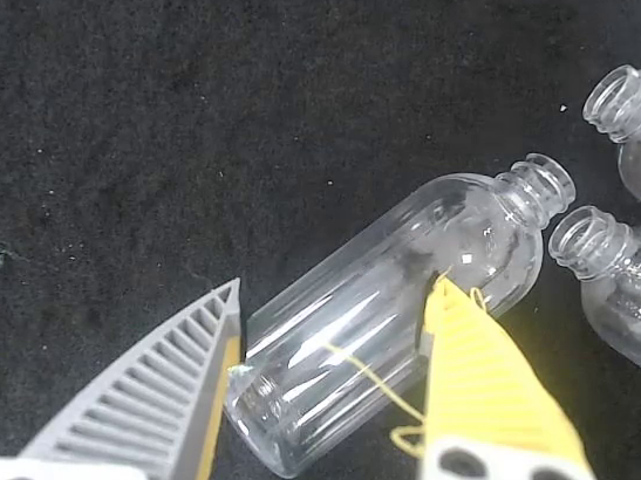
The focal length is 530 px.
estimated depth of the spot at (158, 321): 168 mm
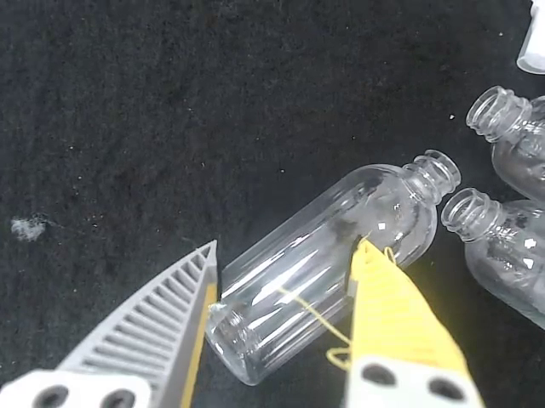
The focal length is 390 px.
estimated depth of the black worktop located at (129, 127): 169 mm
